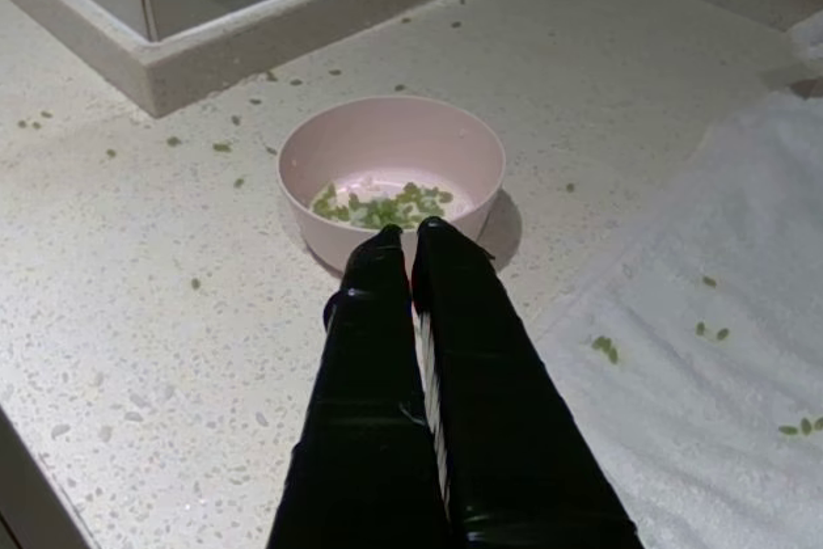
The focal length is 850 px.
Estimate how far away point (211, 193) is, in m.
0.501
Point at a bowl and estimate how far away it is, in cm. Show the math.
Position in the image: (380, 143)
Opposite edges: (287, 199), (502, 149)
Size in the image = sqrt((502 - 287)**2 + (199 - 149)**2) = 221 px
True size ~ 12.0 cm
Depth = focal length * true size / size in the image = 850 * 12.0 / 221 = 46.2 cm
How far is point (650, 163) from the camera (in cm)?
51.0
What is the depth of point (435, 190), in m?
0.485
